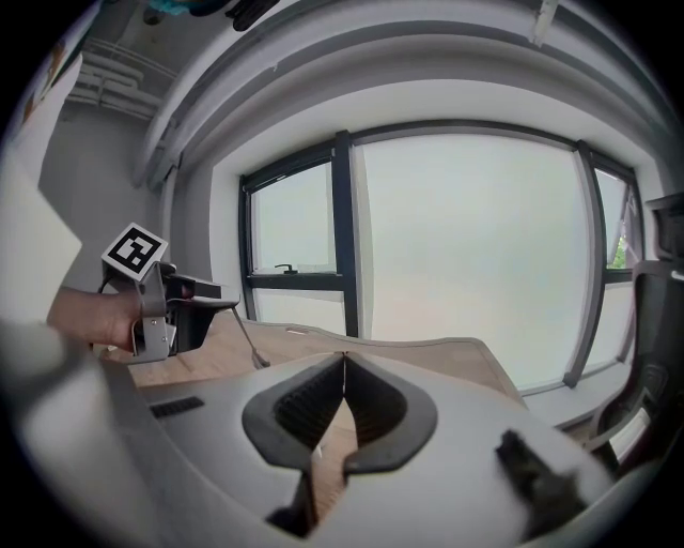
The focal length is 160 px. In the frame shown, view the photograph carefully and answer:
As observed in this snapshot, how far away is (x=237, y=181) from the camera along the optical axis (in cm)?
111.1

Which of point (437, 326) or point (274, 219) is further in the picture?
point (274, 219)

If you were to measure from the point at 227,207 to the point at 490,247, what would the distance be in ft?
5.797

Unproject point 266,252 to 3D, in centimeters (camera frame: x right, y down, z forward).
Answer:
(-61.9, -16.8, 119.9)

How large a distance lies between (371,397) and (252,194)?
1.521 m

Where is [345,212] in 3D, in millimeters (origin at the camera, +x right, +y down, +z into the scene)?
(4, -324, 831)

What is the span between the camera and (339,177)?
2.704 ft

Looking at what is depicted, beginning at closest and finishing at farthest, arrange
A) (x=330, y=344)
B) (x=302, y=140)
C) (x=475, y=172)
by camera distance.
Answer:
1. (x=330, y=344)
2. (x=475, y=172)
3. (x=302, y=140)

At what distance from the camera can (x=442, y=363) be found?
0.362 metres

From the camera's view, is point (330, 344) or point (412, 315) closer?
point (330, 344)

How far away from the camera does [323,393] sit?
0.081 m

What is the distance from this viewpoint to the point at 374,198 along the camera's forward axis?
876 mm

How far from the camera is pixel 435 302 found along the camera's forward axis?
811 millimetres

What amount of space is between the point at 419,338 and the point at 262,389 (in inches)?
38.81

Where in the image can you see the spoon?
[258,359]

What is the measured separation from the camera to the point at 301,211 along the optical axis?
40.94 inches

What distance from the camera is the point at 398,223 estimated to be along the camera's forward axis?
844 millimetres

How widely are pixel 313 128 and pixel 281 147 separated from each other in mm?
270
